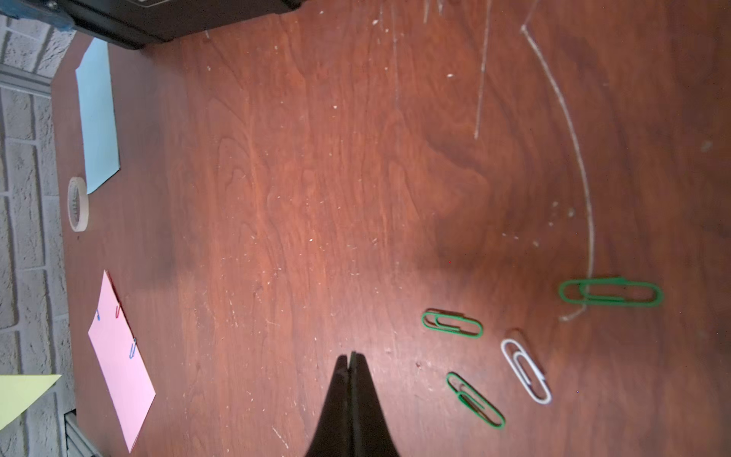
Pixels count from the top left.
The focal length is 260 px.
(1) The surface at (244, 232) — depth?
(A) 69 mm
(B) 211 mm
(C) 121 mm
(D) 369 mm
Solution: (B) 211 mm
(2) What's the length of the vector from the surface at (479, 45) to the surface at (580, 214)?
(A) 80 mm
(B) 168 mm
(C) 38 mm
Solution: (A) 80 mm
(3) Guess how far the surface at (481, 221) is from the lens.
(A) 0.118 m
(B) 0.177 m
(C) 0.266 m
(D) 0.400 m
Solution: (A) 0.118 m
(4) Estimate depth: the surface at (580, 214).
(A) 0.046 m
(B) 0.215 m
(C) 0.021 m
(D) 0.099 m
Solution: (D) 0.099 m
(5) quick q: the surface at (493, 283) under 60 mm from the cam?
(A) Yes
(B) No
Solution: (B) No
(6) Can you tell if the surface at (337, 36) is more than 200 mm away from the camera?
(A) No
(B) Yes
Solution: (A) No
